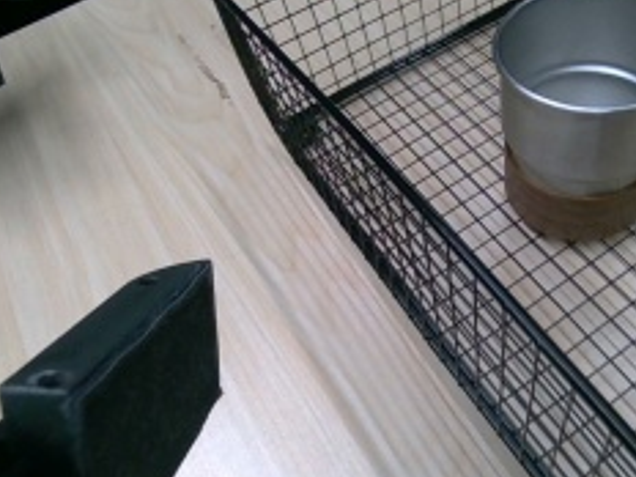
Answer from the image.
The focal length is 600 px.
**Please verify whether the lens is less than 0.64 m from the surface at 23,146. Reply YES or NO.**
YES

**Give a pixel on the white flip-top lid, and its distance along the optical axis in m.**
I can't tell, because I don't see any white flip-top lid.

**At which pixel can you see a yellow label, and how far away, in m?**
I can't spot any yellow label.

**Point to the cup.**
596,91

